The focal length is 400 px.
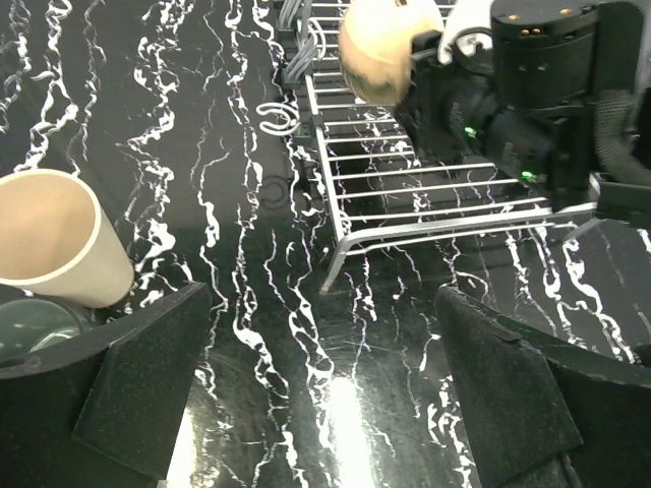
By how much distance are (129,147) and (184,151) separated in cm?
6.0

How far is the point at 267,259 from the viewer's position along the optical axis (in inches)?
16.49

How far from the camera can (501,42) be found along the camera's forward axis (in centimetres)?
19.9

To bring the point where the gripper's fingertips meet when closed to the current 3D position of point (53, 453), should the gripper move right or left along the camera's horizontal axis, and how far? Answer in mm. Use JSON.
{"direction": "left", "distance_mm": 45}

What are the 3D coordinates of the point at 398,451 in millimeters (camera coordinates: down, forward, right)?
(191, 368, 66)

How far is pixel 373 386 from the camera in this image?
38.6 centimetres

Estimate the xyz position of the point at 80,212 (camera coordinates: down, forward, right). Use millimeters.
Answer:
(-28, 319, -200)

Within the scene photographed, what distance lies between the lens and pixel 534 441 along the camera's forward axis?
0.08m

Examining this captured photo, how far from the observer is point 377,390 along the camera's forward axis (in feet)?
1.27

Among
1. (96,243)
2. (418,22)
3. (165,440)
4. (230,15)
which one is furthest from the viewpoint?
(230,15)

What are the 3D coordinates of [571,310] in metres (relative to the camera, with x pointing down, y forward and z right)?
(0.072, 0.448, 0.278)

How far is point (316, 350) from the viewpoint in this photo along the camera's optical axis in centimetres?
39.2

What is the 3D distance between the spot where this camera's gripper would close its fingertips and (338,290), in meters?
0.27

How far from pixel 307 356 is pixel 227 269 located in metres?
0.12

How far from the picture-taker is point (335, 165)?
475mm

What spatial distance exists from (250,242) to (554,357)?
365 mm

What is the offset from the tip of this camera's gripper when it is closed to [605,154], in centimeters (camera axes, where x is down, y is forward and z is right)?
(-6.8, 5.6, 14.8)

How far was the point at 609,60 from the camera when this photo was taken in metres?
0.18

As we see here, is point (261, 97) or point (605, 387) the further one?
point (261, 97)

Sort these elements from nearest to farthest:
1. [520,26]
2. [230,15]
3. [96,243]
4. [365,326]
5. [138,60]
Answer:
1. [520,26]
2. [96,243]
3. [365,326]
4. [138,60]
5. [230,15]

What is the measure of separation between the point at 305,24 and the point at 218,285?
283mm

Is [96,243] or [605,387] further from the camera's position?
[96,243]

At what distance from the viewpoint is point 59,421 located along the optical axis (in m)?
0.07

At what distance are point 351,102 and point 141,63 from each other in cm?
26.7

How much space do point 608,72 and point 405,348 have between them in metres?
0.29

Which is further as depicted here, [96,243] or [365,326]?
[365,326]

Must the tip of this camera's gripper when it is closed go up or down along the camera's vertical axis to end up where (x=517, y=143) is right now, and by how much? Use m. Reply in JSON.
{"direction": "up", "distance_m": 0.084}
